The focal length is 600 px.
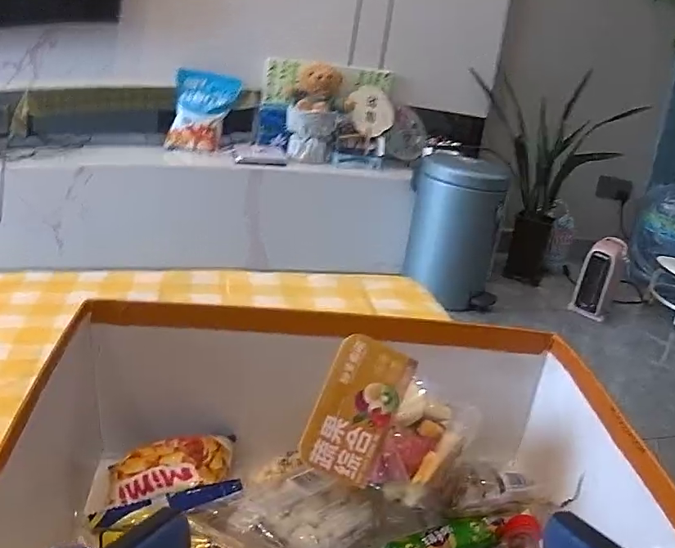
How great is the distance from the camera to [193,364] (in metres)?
0.355

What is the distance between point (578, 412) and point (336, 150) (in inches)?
60.48

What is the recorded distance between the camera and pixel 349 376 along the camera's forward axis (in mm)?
289

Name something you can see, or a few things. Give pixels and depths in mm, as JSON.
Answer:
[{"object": "snacks", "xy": [312, 515], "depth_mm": 283}, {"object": "open orange box", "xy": [616, 426], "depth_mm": 289}]

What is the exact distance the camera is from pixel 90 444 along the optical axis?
1.092ft

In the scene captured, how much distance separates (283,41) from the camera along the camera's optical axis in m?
1.764

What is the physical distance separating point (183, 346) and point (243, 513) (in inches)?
4.40

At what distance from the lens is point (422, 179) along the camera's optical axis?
5.329 ft

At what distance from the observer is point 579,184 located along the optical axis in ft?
7.028

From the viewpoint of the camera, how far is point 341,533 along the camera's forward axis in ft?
0.906

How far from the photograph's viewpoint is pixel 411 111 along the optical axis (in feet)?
6.260

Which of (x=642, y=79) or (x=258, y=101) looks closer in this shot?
(x=258, y=101)

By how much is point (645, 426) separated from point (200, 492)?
4.025 feet

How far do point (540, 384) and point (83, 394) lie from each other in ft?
0.925

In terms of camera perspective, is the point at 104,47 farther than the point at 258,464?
Yes

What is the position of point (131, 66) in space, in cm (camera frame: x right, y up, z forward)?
(-61.2, 63.5, 170.1)

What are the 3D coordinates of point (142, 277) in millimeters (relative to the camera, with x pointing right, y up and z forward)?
(-201, 0, 619)

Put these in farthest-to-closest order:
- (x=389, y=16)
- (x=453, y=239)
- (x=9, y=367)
(x=389, y=16), (x=453, y=239), (x=9, y=367)
